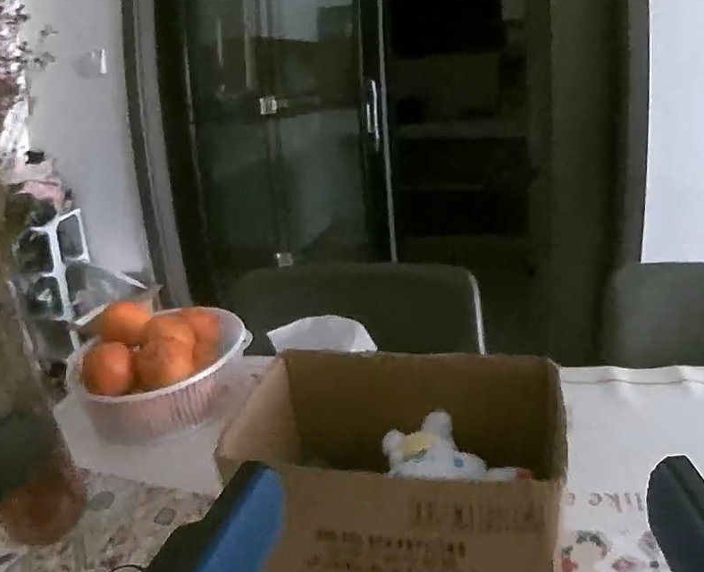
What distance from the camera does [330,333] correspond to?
24.47 inches

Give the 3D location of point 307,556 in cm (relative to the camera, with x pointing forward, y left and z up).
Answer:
(37.2, 3.9, -19.7)

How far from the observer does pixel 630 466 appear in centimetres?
48.4

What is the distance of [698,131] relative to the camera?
1.197m

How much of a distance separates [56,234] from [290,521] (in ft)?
5.682

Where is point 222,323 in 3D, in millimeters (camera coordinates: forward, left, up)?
(782, 188, -51)

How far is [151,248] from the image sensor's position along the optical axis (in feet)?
6.028

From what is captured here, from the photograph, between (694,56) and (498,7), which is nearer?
(694,56)

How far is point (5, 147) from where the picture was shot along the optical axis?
457 mm

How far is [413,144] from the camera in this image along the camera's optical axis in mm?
1661

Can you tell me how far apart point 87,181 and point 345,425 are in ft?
5.638

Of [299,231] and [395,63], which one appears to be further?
[299,231]

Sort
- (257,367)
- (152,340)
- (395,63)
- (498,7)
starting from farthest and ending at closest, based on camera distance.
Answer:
(395,63) > (498,7) > (257,367) > (152,340)

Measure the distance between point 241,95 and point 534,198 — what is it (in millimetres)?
988

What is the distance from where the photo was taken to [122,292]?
1.777m

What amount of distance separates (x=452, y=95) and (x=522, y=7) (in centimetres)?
34.8

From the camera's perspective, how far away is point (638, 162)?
1.279m

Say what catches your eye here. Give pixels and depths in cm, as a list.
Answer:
- box [419, 542]: 33.3 cm
